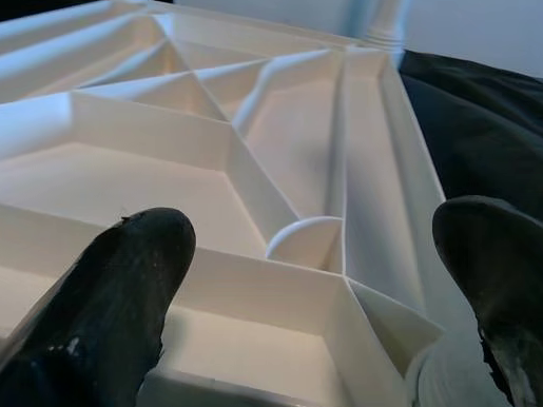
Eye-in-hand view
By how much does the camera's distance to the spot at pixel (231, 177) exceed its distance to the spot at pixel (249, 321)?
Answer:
By about 2.7 inches.
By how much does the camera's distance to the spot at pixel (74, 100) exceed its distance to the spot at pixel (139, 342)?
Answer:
By about 5.5 inches.
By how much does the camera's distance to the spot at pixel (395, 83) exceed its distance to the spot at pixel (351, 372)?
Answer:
By about 9.1 inches.
